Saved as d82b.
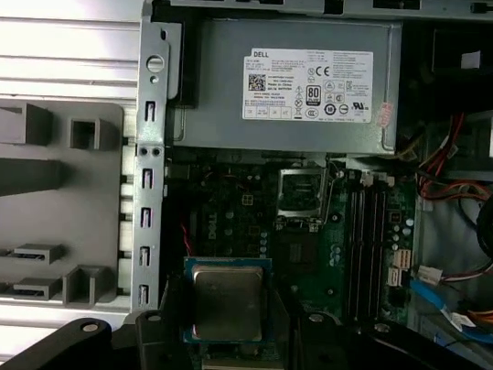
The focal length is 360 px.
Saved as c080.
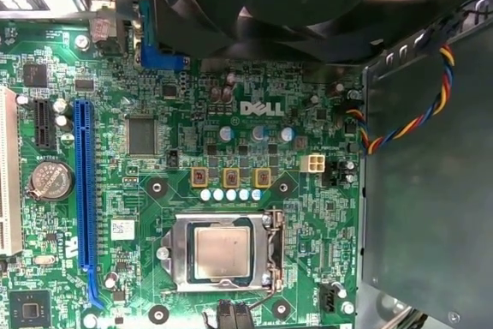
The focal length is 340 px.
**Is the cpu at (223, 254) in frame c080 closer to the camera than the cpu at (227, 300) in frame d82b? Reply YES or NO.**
NO

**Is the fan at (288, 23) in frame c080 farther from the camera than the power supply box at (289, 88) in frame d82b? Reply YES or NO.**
NO

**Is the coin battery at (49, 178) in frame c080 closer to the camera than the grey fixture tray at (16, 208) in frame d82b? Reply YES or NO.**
YES

